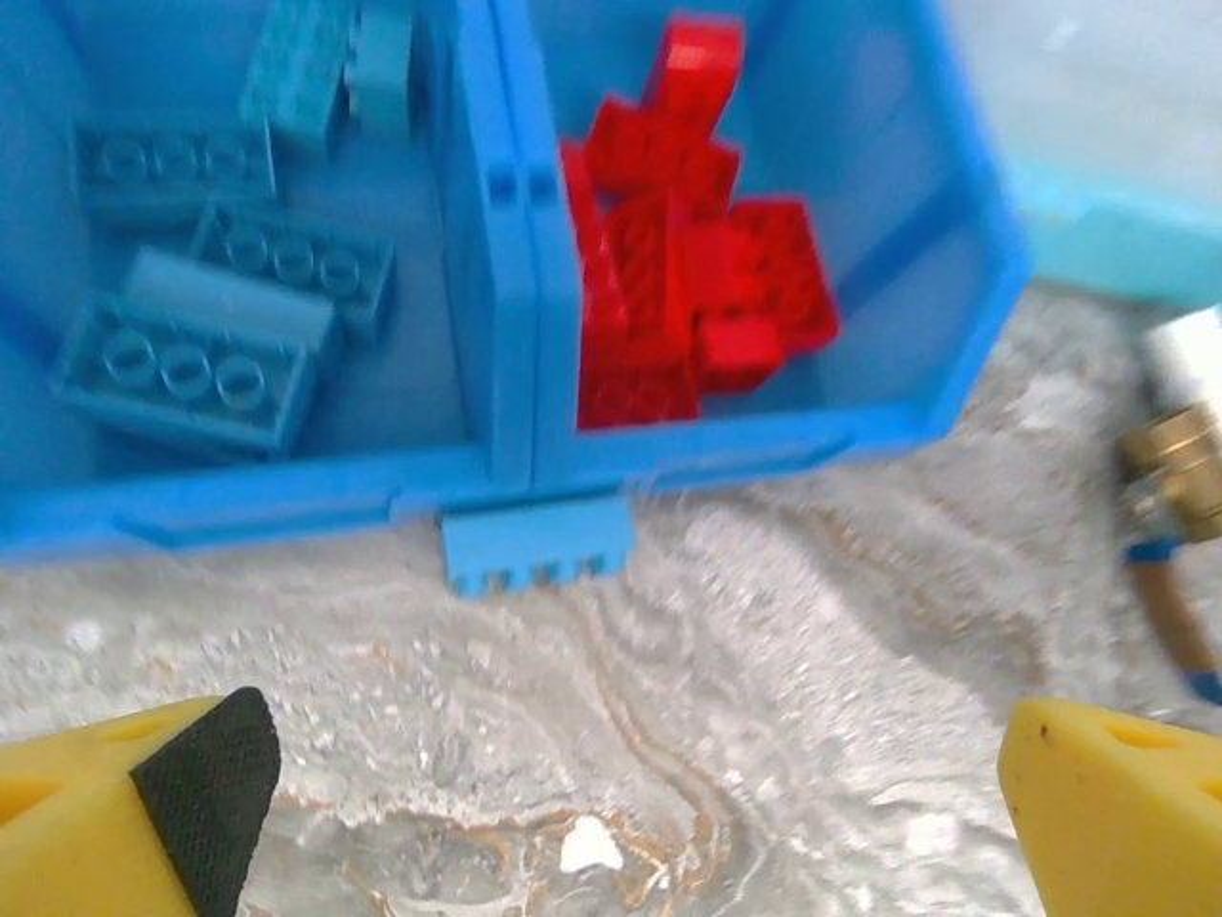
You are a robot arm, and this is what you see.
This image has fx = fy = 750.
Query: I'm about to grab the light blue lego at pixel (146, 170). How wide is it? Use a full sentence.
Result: The estimated width of the light blue lego at pixel (146, 170) is 3.9 cm.
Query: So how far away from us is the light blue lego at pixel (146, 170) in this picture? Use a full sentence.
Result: The estimated depth of the light blue lego at pixel (146, 170) from the camera is 25.9 cm.
